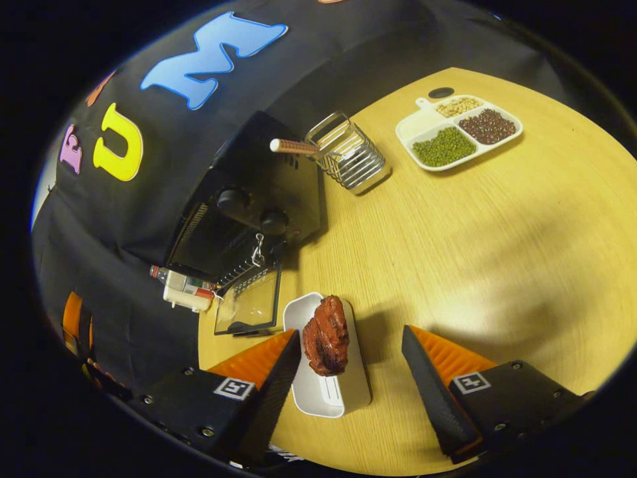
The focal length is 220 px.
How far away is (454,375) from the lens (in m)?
0.07

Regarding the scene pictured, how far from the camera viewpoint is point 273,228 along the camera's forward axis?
0.909 feet

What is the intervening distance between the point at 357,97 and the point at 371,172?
0.951 feet

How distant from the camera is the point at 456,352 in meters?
0.08

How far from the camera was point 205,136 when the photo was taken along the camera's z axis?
1.450 feet

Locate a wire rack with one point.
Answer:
(348, 155)

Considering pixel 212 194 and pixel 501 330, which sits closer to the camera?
pixel 501 330

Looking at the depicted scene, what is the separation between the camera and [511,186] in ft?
0.43

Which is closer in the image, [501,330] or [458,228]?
[501,330]

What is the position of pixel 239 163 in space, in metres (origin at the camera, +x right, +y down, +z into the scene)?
(-0.097, -0.101, 0.228)

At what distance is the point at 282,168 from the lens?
0.945 feet

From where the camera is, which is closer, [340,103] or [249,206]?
[249,206]

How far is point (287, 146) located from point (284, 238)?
17.1 cm

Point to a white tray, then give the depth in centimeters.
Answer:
(354, 392), 14.3 centimeters

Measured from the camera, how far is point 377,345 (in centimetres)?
17.9

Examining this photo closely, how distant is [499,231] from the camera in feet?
0.44

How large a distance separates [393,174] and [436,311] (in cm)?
19.8

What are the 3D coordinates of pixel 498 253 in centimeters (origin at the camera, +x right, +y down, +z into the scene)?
(14.7, 1.3, 12.8)

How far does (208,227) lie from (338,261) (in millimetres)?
198

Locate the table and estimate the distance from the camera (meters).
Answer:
[517, 252], 0.114 meters
